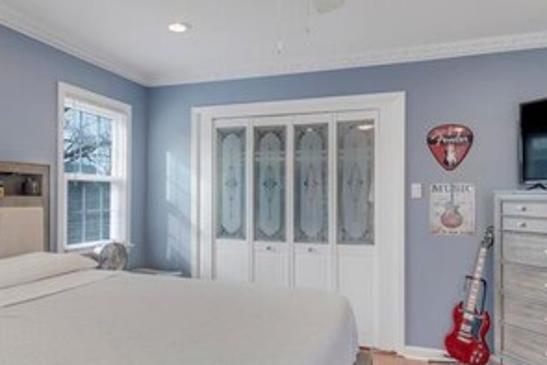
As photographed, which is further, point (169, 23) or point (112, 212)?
point (112, 212)

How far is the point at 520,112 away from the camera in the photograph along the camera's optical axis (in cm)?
351

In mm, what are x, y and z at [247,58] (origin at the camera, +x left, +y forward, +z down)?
(243, 4040, -1046)

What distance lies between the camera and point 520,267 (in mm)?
3153

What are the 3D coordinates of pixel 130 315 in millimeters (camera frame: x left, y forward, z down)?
(607, 1856, 568)

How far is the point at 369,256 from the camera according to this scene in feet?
13.1

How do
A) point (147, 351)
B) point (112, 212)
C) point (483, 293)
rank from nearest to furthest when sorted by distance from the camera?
point (147, 351), point (483, 293), point (112, 212)

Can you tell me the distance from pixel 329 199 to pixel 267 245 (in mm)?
719

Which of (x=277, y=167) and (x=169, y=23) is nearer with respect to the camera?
(x=169, y=23)

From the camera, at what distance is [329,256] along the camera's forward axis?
4081mm

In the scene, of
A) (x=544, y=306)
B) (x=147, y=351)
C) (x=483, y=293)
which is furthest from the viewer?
(x=483, y=293)

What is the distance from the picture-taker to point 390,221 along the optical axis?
12.8 feet

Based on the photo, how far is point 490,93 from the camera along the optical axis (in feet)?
12.3

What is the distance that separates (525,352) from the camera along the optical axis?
3.08 meters

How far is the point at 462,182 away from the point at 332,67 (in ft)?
4.74

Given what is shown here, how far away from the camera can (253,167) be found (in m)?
4.36

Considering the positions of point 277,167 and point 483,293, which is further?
point 277,167

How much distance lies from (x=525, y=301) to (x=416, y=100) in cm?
173

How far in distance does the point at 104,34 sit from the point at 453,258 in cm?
318

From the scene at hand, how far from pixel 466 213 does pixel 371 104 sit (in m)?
1.17

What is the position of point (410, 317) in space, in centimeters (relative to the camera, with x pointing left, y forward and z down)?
(-111, 379, 113)

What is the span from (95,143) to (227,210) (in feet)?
4.44

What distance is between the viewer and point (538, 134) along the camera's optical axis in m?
3.41
